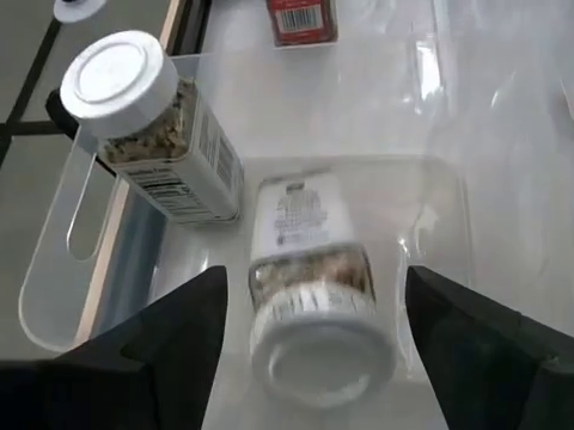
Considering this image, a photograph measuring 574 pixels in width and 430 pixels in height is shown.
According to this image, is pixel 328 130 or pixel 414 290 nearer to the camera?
pixel 414 290

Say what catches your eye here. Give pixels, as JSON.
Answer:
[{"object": "clear bin", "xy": [61, 256]}, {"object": "white-topped shaker", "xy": [312, 300]}]

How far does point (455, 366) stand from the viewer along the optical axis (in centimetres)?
8.0

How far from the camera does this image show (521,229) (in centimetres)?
19.6

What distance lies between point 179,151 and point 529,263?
0.575 feet

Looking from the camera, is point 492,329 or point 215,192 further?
point 215,192

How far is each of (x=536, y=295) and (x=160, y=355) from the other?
185 mm

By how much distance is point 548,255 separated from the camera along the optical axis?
18.9cm

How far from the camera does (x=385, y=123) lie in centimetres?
23.8

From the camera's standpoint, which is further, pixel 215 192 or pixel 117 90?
pixel 215 192

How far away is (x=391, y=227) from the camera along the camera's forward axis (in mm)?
211

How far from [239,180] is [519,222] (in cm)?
15.4

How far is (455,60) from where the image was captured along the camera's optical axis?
0.808 ft

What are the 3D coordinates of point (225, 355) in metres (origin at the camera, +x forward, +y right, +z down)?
(0.200, -0.032, 0.073)

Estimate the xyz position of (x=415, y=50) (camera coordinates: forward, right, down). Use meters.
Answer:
(0.256, 0.085, -0.108)

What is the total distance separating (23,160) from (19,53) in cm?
65.3

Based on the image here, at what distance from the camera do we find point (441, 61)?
0.814 ft

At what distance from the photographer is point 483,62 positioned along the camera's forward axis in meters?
0.241
